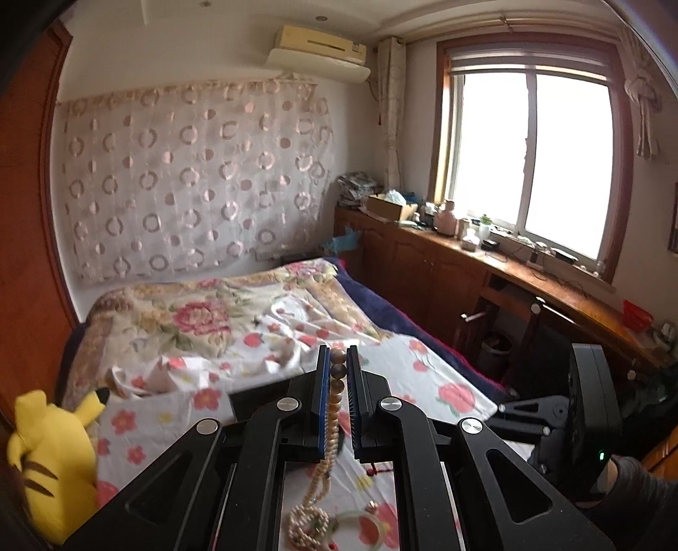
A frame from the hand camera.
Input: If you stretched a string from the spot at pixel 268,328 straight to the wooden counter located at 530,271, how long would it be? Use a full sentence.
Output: A straight line from the spot at pixel 268,328 to the wooden counter located at 530,271 would be 4.6 feet long.
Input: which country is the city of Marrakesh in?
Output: Morocco
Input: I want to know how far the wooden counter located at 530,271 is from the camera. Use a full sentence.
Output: Relative to the camera, the wooden counter located at 530,271 sits at a depth of 3.9 feet.
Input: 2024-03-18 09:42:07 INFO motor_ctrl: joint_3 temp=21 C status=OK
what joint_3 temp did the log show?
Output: 21 C
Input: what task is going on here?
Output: The gripper seems to be picking up or placing a string of beads.
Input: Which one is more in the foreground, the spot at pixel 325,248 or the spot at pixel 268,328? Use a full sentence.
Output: Of the spot at pixel 268,328 and the spot at pixel 325,248, the one nearer the lens is the spot at pixel 268,328.
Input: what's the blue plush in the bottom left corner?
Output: It's yellow, not blue; looks like Pikachu.
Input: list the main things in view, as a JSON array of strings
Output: ["bed", "floral bedding", "yellow plush toy", "bead necklace", "black gripper", "window", "wooden counter", "air conditioner", "curtain", "red basket"]
